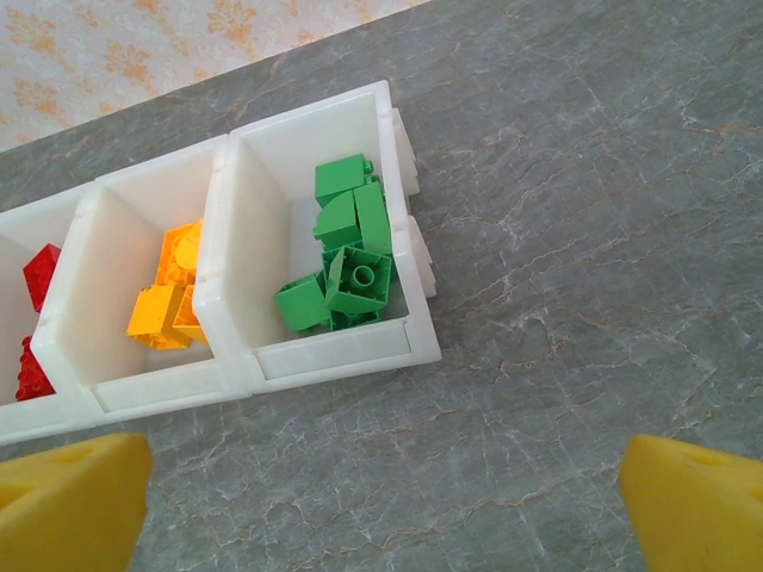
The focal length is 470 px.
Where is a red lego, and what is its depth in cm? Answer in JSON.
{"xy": [38, 273], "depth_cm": 38.1}
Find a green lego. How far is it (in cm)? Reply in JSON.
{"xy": [359, 279], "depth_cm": 28.7}
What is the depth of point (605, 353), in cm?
25.9
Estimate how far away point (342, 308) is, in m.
0.28
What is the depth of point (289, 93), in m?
0.48
